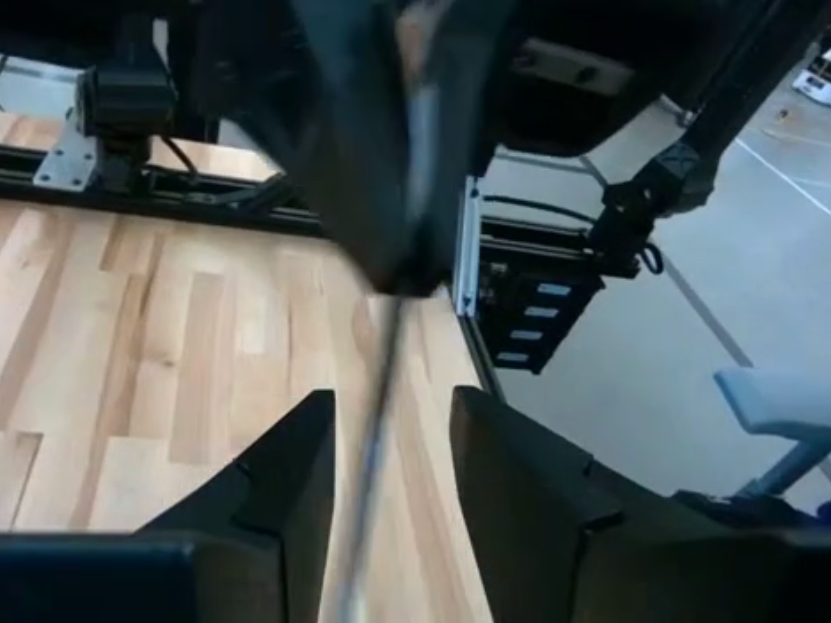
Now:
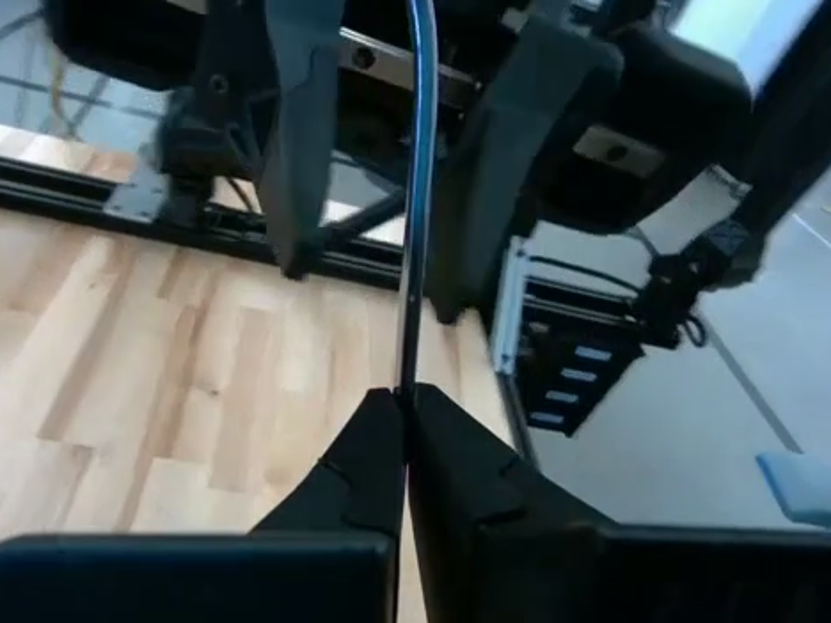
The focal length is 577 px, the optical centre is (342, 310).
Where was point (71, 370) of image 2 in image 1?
[11, 354]
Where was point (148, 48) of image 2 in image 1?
moved
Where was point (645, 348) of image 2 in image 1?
[605, 280]
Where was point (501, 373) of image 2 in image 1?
[464, 316]
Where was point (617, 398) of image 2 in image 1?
[579, 332]
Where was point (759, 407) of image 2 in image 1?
[712, 328]
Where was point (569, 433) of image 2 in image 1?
[535, 371]
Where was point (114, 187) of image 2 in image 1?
[40, 156]
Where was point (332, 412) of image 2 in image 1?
[294, 372]
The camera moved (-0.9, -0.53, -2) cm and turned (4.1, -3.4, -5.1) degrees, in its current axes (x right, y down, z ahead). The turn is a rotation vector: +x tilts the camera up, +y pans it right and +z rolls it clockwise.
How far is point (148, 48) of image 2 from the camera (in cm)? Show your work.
Same point in image 1: it moved, so can't triangulate
Depth ≈ 16.5 cm
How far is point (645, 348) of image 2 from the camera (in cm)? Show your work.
Same point in image 1: (605, 280)
Lens distortion: small
Corrected for the turn = (605, 280) rotated by (-4.1, 3.4, 5.1) degrees = (647, 347)
Disparity in x = 647 - 645 = 2 px, too small to triangulate
Depth ≈ 76.8 cm
